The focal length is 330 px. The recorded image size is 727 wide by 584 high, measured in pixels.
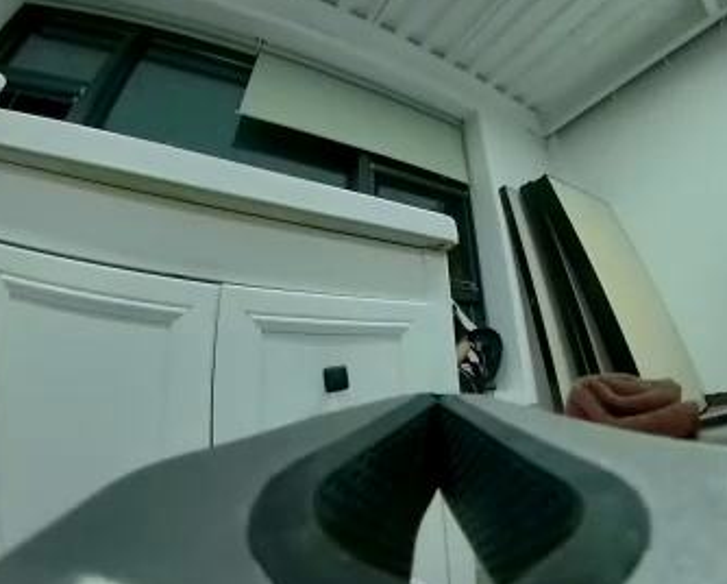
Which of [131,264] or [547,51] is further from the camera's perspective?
[547,51]

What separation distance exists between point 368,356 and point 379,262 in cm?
13.9

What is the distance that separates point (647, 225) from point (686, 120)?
2.918 feet

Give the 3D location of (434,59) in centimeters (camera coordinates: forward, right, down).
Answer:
(211.5, 50.0, -180.7)

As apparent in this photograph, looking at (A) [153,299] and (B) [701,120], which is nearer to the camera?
(A) [153,299]

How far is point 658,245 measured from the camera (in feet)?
5.80

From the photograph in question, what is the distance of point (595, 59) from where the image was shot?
1819mm

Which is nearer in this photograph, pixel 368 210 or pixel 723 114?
pixel 368 210

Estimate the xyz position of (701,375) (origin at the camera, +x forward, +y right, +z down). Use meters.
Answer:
(1.489, 2.161, 0.681)

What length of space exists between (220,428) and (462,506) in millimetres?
327

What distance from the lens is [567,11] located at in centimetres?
149.2

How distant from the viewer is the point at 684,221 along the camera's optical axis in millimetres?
1588

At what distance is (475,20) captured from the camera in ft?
5.69

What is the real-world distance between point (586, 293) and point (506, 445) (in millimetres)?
1973

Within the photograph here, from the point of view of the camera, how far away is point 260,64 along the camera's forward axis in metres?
1.85

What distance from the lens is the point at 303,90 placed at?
1.94 m

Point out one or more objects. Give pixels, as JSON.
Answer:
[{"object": "cabinet", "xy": [81, 369]}]

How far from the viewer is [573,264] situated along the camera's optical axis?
1.69 meters
